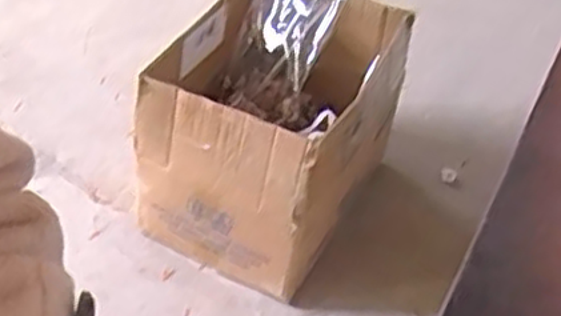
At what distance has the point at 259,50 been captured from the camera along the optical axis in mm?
1350

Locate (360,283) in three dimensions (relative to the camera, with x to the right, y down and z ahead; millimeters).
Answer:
(125, 196, 1329)

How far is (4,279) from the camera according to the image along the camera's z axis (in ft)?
1.03

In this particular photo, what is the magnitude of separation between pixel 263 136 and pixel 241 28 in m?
0.33

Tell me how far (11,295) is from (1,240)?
0.095 feet

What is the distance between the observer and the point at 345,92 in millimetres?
1379

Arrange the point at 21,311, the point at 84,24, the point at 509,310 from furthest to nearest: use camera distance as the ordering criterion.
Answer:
1. the point at 84,24
2. the point at 509,310
3. the point at 21,311

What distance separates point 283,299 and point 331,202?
0.562 ft

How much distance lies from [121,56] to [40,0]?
1.112 feet

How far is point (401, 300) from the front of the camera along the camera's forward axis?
1298mm

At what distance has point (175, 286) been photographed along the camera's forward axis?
1283mm

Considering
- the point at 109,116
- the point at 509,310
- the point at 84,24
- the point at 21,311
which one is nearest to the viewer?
the point at 21,311

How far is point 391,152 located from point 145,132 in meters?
0.56

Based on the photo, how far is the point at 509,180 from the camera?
476 millimetres

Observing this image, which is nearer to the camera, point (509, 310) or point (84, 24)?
point (509, 310)

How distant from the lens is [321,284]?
134.3 cm

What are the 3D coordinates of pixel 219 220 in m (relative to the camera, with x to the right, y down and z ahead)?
(-0.087, 0.089, 1.199)

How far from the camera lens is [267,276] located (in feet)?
4.01

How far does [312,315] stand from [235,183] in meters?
0.26

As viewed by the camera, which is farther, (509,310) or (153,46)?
(153,46)

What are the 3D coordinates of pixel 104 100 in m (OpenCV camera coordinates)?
(-0.325, -0.106, 1.551)

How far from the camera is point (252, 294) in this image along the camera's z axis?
126.8cm

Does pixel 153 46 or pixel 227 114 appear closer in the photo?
pixel 227 114
